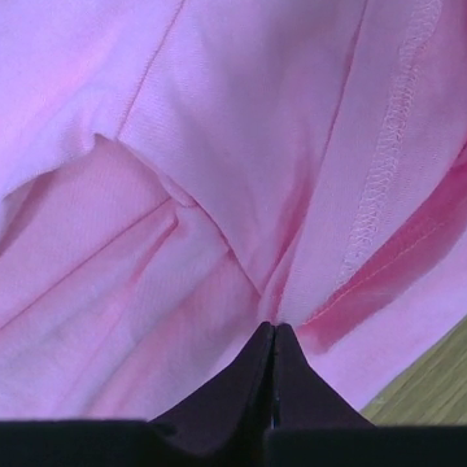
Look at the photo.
L/R of the pink cloth at pixel (145, 153) w.r.t. gripper = left
forward distance from the fingertips along the approach axis to the pink cloth at pixel (145, 153) (metres) = 0.023
